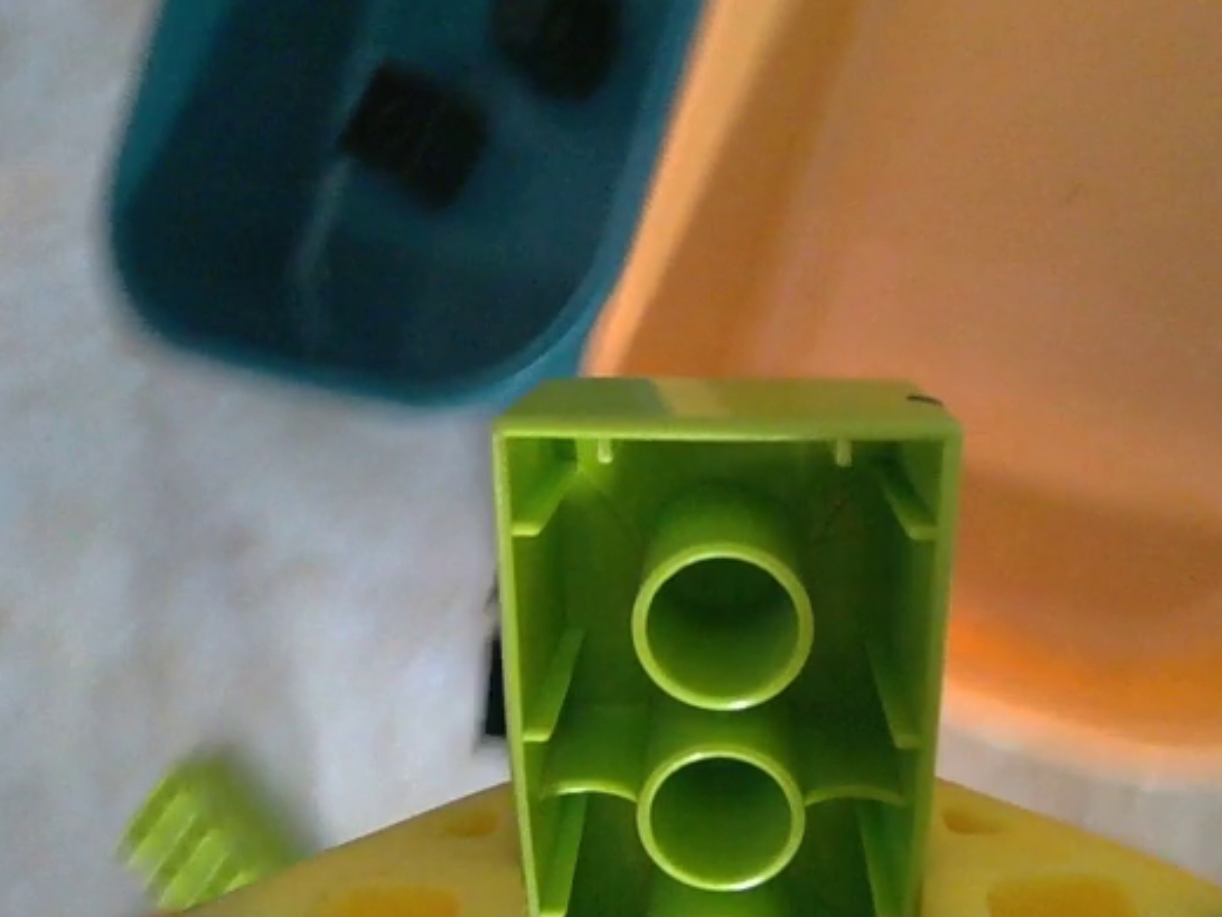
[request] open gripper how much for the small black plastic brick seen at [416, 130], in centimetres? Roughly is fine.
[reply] about 4 cm
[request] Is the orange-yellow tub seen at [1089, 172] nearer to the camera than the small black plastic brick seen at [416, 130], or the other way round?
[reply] the orange-yellow tub
